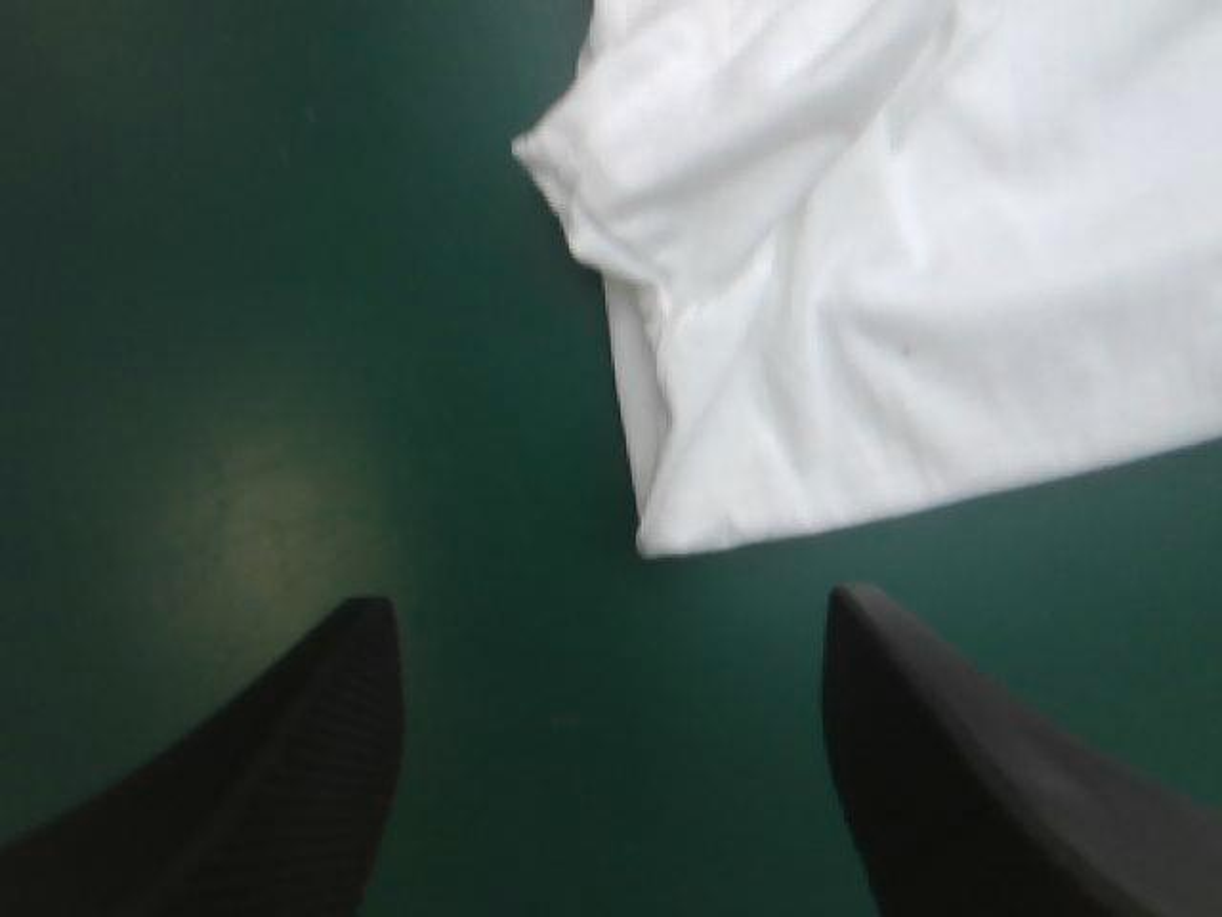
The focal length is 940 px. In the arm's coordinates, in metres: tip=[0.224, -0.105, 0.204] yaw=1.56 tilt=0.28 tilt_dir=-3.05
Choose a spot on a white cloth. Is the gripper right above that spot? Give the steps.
White cloth: pixel (902, 239)
Where the gripper would land: (623, 484)
Gap right in the image ≈ 0.073 m
Gap up in the image ≈ 0.062 m
Image right, in the arm's axes = (cos(yaw), sin(yaw)) = (cos(1.56), sin(1.56)) = (0.011, 1.000)
Image up, in the arm's axes = (-sin(yaw), cos(yaw)) = (-1.000, 0.011)
Move = gap right · image right + gap up · image up = 0.073 · (0.011, 1.000) + 0.062 · (-1.000, 0.011) = (-0.061, 0.074) m
New position = tip + move = (0.224, -0.105) + (-0.061, 0.074) = (0.163, -0.031) m
Distance to move = √((-0.061)² + 0.074²) = 0.096 m
Lined up (within 0.02 m)? 0.096 ≥ 0.02, so no
